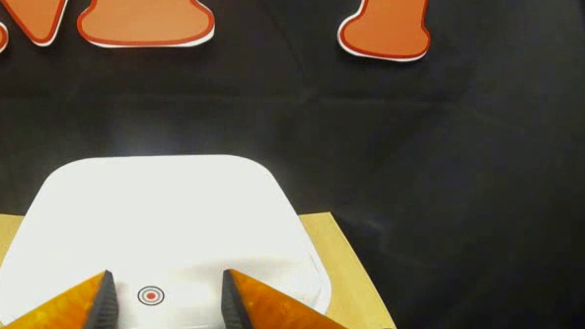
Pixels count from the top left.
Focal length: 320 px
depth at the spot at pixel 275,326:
9.9 centimeters
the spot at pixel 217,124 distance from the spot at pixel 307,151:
15.2 centimeters
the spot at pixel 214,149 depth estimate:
41.9 centimeters
